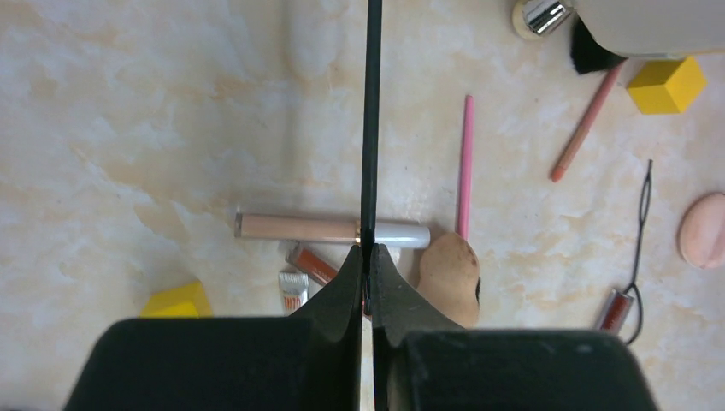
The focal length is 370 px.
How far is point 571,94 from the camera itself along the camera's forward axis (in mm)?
230

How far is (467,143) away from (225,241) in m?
0.14

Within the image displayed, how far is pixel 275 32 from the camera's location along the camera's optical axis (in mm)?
178

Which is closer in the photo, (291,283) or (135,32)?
(135,32)

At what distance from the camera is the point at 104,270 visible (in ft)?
0.59

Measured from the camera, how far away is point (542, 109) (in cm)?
22.6

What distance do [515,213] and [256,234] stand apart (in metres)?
0.16

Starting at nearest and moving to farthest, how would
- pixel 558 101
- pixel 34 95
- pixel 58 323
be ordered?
pixel 34 95 → pixel 58 323 → pixel 558 101

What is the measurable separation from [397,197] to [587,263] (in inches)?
6.09

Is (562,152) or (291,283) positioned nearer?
(291,283)

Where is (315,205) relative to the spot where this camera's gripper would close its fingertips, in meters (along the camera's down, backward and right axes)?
(-0.020, -0.051, -0.029)

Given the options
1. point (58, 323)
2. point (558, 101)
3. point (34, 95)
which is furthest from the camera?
point (558, 101)

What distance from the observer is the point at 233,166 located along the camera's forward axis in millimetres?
185

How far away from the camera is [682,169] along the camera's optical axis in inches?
10.56

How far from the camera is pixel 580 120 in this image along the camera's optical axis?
9.27 inches

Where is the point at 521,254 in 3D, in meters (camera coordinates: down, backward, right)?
(0.033, -0.244, 0.102)

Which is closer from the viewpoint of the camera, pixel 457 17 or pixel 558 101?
pixel 457 17

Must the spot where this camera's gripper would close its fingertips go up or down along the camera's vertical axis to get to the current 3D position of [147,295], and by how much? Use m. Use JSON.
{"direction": "down", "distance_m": 0.027}

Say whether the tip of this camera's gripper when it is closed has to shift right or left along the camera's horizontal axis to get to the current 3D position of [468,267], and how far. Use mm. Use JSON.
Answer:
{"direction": "right", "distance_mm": 54}

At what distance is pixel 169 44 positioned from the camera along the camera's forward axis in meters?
0.17

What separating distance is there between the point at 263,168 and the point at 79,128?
0.269 ft

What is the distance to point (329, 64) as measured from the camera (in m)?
0.19

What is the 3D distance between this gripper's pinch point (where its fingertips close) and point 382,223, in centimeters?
5.6

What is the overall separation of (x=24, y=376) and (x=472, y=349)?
241mm

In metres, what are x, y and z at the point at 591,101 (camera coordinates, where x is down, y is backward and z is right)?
(-0.067, -0.235, 0.143)

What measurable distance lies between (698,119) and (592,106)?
0.326 ft

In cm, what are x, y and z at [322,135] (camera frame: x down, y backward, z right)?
(-3.7, -19.4, -2.4)
